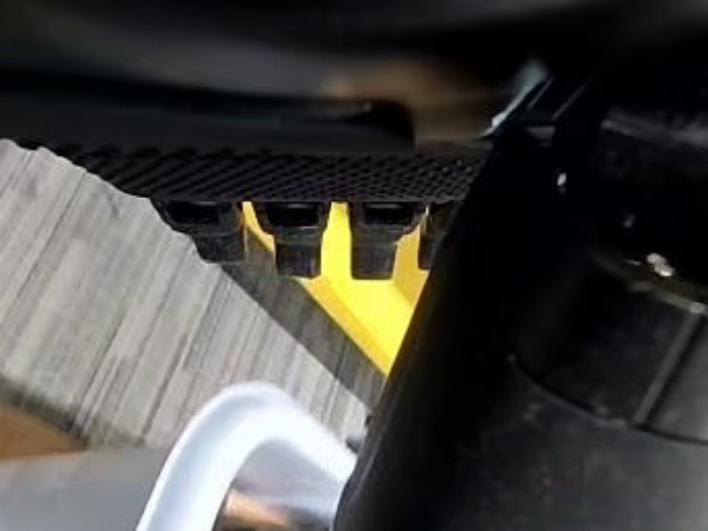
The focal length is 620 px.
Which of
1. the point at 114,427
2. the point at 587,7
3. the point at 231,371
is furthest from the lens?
the point at 231,371

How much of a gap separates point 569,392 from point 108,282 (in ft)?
2.622

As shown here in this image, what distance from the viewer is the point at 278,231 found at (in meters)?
0.154

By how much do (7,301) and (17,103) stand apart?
715 millimetres

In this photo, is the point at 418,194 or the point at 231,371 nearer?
the point at 418,194

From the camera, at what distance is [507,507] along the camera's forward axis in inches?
2.64

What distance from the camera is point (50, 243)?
72.6 centimetres

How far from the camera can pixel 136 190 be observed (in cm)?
9.6

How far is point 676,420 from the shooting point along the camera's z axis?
0.059 metres

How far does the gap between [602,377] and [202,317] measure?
2.962 feet

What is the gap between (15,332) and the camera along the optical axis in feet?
2.251

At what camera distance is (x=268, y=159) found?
0.255ft

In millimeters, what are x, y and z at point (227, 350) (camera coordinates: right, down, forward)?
(-198, 136, 968)

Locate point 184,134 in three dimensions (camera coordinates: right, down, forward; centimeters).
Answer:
(-1.8, -1.3, 6.6)

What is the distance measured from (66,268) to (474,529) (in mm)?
759

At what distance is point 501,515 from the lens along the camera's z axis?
2.66 inches

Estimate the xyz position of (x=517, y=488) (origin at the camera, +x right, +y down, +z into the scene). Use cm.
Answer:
(1.8, 2.4, 6.6)

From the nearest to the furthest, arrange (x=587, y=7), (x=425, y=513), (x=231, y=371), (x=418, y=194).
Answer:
(x=587, y=7), (x=425, y=513), (x=418, y=194), (x=231, y=371)

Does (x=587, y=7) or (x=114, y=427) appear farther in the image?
(x=114, y=427)

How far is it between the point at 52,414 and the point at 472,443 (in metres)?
0.762

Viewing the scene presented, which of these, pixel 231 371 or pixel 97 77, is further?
pixel 231 371

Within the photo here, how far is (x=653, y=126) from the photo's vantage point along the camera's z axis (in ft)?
0.183

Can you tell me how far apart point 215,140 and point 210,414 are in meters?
0.249
